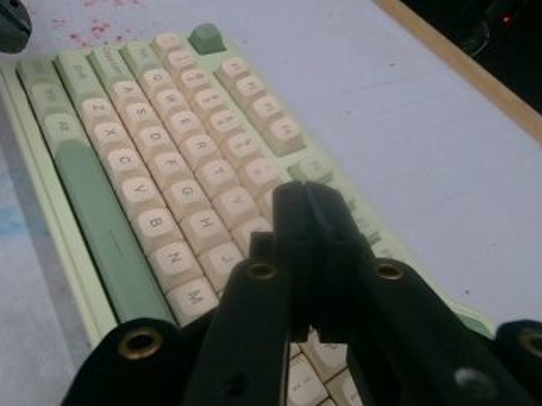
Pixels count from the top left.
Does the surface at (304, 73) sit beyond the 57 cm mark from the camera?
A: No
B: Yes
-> A: No
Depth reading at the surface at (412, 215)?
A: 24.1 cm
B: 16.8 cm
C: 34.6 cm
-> A: 24.1 cm
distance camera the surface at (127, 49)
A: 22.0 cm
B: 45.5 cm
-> A: 22.0 cm
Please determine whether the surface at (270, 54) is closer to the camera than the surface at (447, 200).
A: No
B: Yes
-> A: No
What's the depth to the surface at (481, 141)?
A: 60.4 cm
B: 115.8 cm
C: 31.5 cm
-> C: 31.5 cm
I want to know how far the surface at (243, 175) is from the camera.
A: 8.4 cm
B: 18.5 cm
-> B: 18.5 cm
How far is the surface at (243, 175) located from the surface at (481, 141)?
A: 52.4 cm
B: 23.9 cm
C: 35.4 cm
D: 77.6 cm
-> B: 23.9 cm
